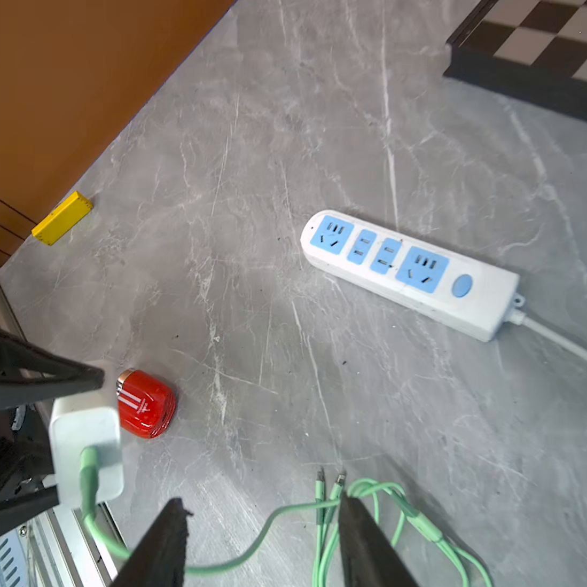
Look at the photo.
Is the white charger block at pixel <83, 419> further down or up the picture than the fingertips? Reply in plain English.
The white charger block at pixel <83, 419> is further up in the picture.
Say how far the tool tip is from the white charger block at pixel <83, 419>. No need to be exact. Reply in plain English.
The white charger block at pixel <83, 419> is 5 inches away.
